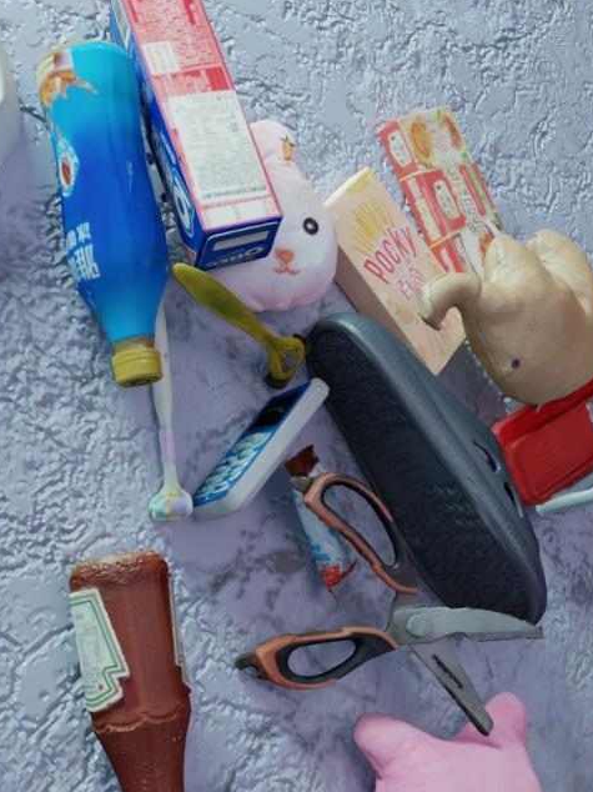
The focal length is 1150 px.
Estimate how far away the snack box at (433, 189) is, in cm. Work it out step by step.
Edges: (409, 114), (481, 272)
Actual size ~ 14.7 cm
Size in pixels = sqrt((481 - 409)**2 + (272 - 114)**2) = 174 px
Depth = focal length * actual size / size in pixels = 1150 * 14.7 / 174 = 97.2 cm
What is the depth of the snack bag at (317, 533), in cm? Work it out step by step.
Edges: (299, 452), (341, 581)
Actual size ~ 9.3 cm
Size in pixels = sqrt((341 - 299)**2 + (581 - 452)**2) = 136 px
Depth = focal length * actual size / size in pixels = 1150 * 9.3 / 136 = 78.6 cm
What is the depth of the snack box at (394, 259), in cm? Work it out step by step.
Edges: (331, 194), (452, 355)
Actual size ~ 15.9 cm
Size in pixels = sqrt((452 - 331)**2 + (355 - 194)**2) = 201 px
Depth = focal length * actual size / size in pixels = 1150 * 15.9 / 201 = 91.0 cm
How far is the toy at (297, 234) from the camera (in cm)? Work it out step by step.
Edges: (293, 134), (246, 306)
Actual size ~ 12.7 cm
Size in pixels = sqrt((293 - 246)**2 + (306 - 134)**2) = 178 px
Depth = focal length * actual size / size in pixels = 1150 * 12.7 / 178 = 82.1 cm
